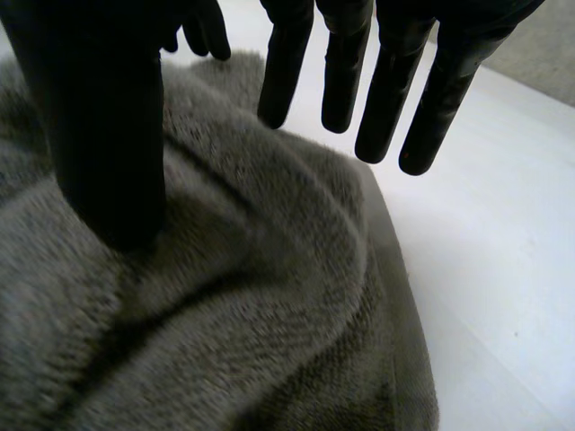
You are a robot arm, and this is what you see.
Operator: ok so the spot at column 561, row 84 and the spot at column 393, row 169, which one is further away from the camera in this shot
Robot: spot at column 561, row 84
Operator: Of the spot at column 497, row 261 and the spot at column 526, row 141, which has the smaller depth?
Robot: spot at column 497, row 261
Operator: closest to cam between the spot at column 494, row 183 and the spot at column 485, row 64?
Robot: spot at column 494, row 183
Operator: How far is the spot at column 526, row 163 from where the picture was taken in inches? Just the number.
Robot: 14.4
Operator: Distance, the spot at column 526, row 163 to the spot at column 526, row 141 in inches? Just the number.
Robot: 2.6
